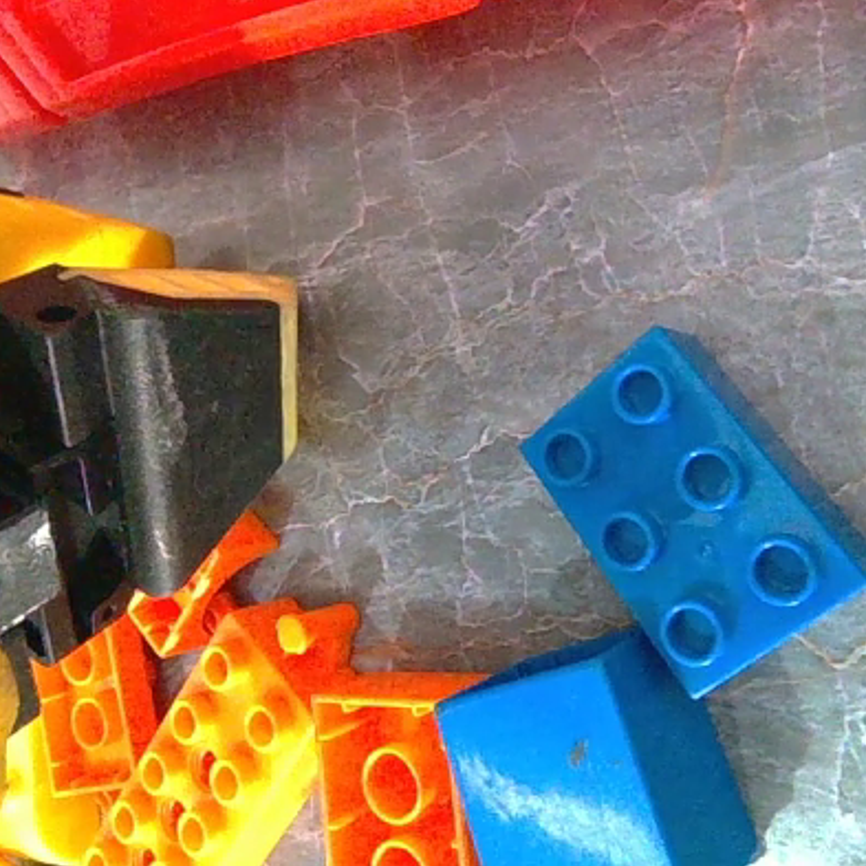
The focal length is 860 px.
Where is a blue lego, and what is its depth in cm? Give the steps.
Position in the image: (710, 527)
Endpoints: (600, 372), (790, 635)
Apparent span = √((790 - 600)² + (635 - 372)²) = 324 px
True span ≈ 4.7 cm
Depth = focal length × true span / apparent span = 860 × 4.7 / 324 = 12.5 cm
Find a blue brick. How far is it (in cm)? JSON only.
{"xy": [598, 789], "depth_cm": 12.2}
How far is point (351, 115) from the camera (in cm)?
19.6
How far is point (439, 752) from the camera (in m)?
0.151
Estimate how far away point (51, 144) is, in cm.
26.2
